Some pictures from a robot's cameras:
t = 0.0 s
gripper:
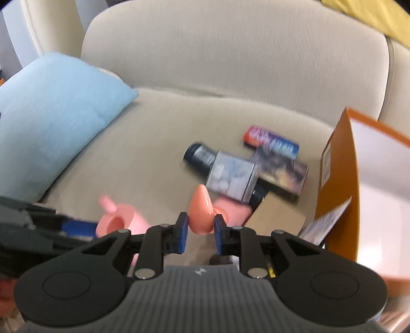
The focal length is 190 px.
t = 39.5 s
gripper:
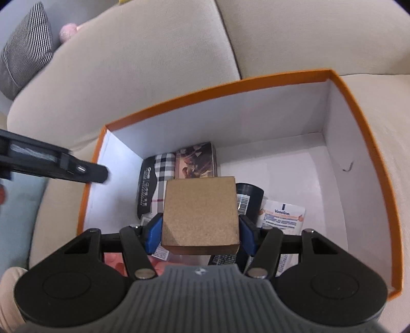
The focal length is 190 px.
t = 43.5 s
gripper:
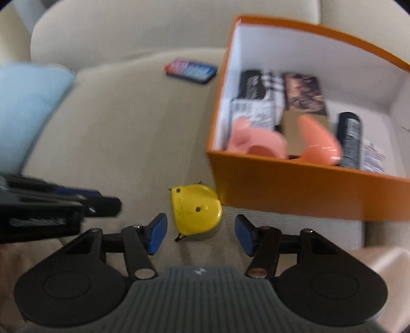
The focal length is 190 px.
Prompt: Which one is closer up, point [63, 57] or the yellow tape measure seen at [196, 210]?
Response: That would be the yellow tape measure seen at [196, 210].

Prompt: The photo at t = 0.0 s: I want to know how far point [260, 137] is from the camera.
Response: 30.4 centimeters.

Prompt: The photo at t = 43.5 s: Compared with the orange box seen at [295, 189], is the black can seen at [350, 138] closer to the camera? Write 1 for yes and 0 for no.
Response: 0

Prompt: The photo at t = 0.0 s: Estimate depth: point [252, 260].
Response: About 6.5 centimeters from the camera.

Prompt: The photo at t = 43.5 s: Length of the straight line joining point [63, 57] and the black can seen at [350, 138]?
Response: Somewhere around 76.8 centimeters.

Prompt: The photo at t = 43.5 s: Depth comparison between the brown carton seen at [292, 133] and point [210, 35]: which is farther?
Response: Point [210, 35] is further away.

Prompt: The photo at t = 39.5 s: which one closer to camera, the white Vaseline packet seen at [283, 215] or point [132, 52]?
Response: The white Vaseline packet seen at [283, 215] is closer.

